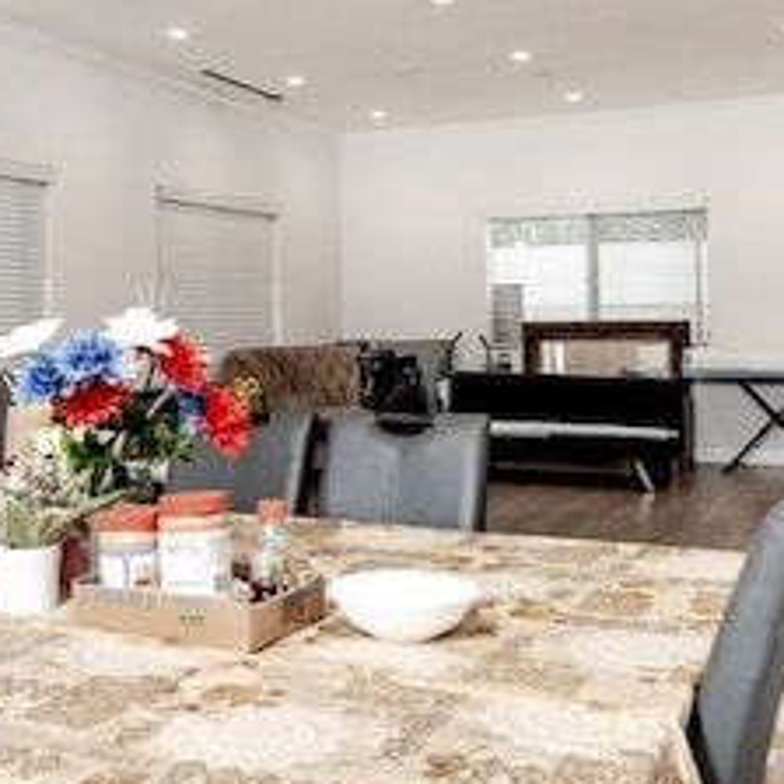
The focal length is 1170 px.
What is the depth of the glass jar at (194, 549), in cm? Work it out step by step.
Opposite edges: (196, 490), (196, 596)
True size: about 14.3 cm
Size in the image = 596 - 490 = 106 px
Depth = focal length * true size / size in the image = 1170 * 14.3 / 106 = 157.8 cm
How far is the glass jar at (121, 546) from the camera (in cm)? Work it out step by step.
Opposite edges: (124, 502), (124, 589)
True size: about 12.0 cm
Size in the image = 589 - 502 = 87 px
Depth = focal length * true size / size in the image = 1170 * 12.0 / 87 = 161.4 cm
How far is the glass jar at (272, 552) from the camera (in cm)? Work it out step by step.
Opposite edges: (272, 498), (268, 594)
True size: about 13.6 cm
Size in the image = sqrt((272 - 268)^2 + (594 - 498)^2) = 96 px
Depth = focal length * true size / size in the image = 1170 * 13.6 / 96 = 165.8 cm
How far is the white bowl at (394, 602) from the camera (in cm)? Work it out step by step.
Opposite edges: (327, 596), (480, 596)
True size: about 19.6 cm
Size in the image = 480 - 327 = 153 px
Depth = focal length * true size / size in the image = 1170 * 19.6 / 153 = 149.9 cm
